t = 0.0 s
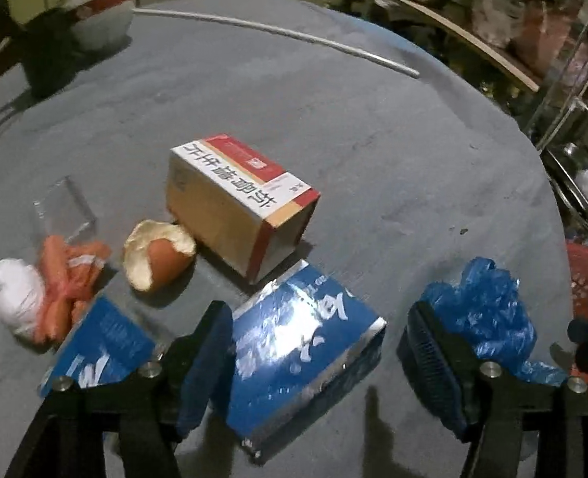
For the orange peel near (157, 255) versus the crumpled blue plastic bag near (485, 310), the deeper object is the orange peel.
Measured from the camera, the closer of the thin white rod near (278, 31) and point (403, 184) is point (403, 184).
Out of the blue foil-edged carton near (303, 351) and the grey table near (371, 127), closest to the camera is the blue foil-edged carton.
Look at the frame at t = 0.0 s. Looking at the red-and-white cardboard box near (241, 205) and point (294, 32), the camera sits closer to the red-and-white cardboard box near (241, 205).
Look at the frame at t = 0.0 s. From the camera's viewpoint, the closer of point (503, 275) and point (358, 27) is point (503, 275).
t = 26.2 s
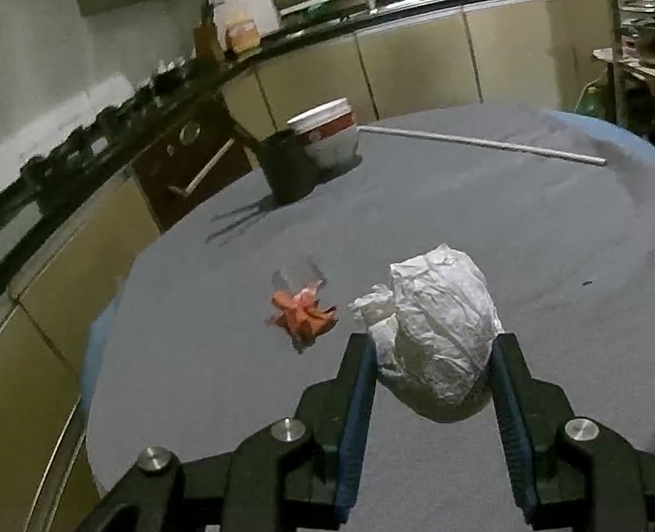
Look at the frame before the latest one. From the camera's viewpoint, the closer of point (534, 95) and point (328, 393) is point (328, 393).
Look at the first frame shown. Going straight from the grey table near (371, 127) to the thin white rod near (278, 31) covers 23.8 cm.
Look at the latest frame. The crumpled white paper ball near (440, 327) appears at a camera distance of 10.7 cm.
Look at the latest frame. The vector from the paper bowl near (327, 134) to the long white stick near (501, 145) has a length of 28.3 cm.
